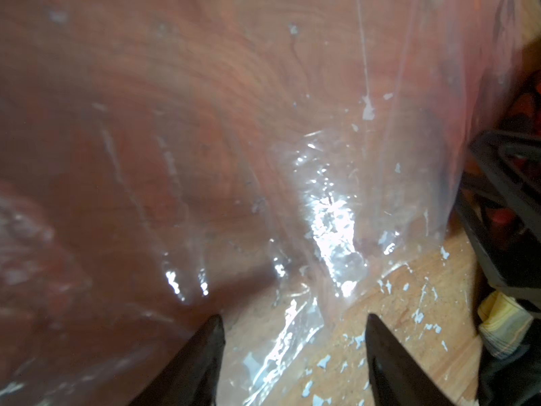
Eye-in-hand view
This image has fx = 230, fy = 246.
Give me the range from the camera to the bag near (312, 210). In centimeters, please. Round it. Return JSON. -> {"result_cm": 12}
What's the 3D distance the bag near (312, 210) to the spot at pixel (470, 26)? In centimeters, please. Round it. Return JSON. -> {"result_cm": 20}
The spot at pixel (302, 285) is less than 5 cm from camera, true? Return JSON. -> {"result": false}
